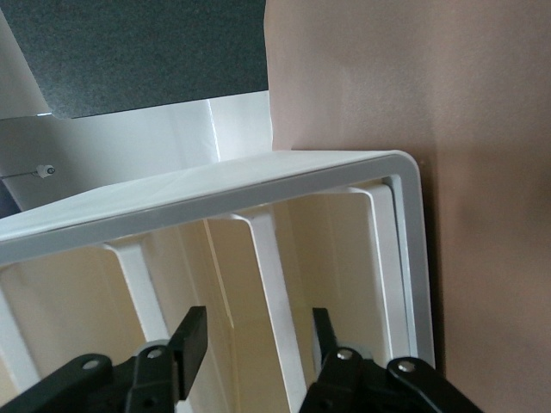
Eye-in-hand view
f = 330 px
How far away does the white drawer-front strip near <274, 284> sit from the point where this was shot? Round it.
About 0.18 meters.

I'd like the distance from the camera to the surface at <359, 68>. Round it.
About 0.24 meters.

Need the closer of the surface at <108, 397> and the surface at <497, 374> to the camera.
The surface at <108, 397>.

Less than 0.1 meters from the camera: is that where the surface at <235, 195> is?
No.

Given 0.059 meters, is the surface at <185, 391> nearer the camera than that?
No.

